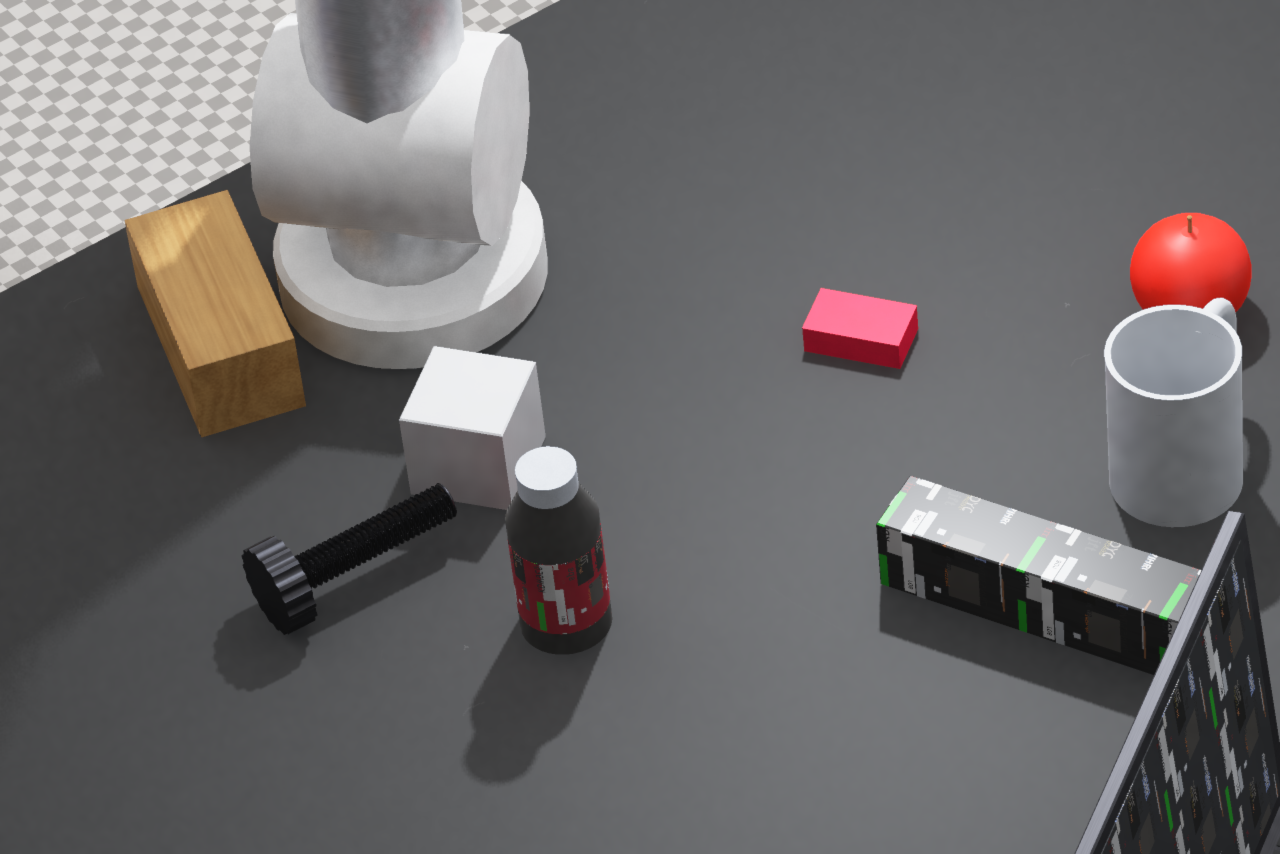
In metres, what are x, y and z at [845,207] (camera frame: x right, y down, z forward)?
(0.110, -0.118, 3.036)

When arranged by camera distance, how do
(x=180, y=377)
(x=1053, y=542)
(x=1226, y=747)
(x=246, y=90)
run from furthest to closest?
(x=246, y=90) → (x=180, y=377) → (x=1053, y=542) → (x=1226, y=747)

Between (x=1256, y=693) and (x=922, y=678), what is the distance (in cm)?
21.4

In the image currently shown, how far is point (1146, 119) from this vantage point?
3066 millimetres

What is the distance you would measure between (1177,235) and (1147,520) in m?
0.162

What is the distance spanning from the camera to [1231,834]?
2.624 m

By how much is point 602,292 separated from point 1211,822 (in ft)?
1.836

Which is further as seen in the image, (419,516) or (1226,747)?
(419,516)

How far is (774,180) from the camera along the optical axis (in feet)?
10.026

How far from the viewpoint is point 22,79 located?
4381 mm

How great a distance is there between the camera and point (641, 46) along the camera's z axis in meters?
3.144

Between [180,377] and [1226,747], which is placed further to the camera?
[180,377]

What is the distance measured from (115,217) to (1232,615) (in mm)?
1821

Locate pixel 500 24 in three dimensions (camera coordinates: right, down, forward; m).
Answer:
(-0.108, -0.312, 4.380)

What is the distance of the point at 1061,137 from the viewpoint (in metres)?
3.061

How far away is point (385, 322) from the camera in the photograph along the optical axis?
2.951m

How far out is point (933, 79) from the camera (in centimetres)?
310.4
